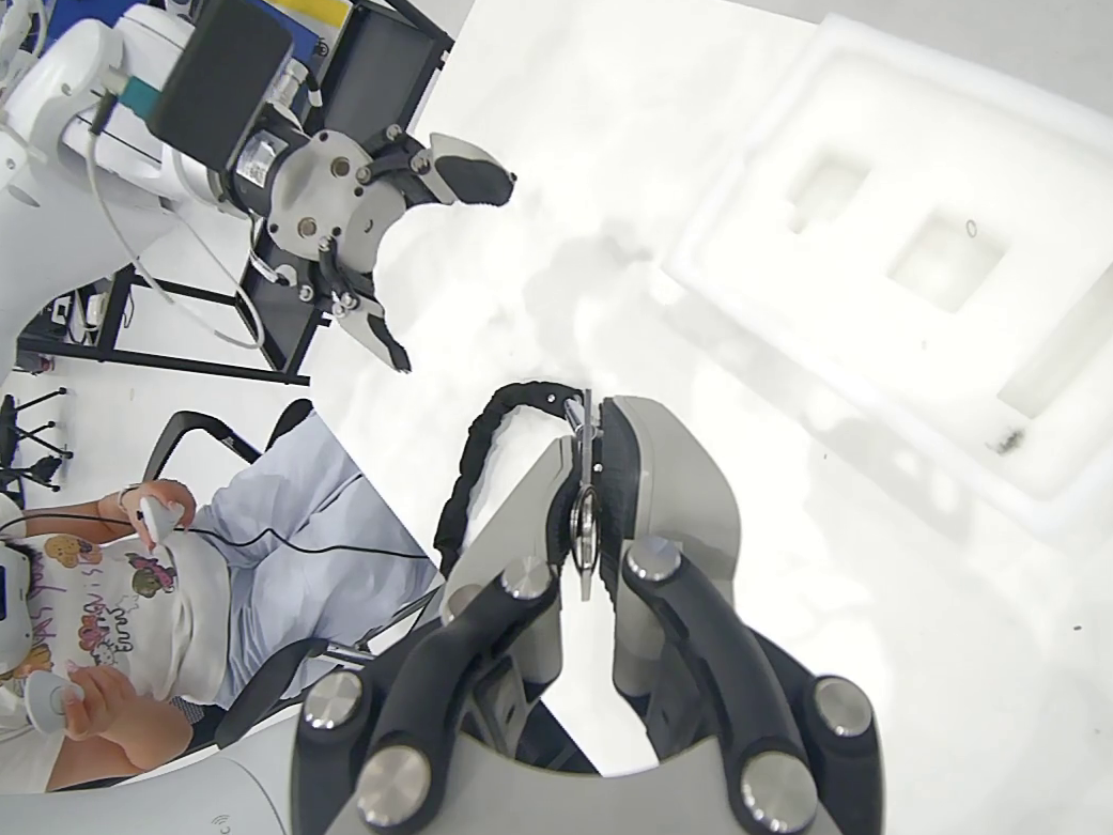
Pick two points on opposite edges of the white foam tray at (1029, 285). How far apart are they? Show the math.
True size ~ 20.9 cm
Edges: (882, 420), (1096, 114)
Size in the image = sqrt((1096 - 882)**2 + (420 - 114)**2) = 373 px
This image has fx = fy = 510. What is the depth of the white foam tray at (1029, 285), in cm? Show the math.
Distance = focal length * true size / size in the image = 510 * 20.9 / 373 = 28.6 cm
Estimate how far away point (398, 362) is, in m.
0.310
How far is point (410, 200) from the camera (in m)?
0.306
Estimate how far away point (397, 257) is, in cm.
62.1
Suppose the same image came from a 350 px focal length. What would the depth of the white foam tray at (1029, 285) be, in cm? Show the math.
Distance = focal length * true size / size in the image = 350 * 20.9 / 373 = 19.6 cm
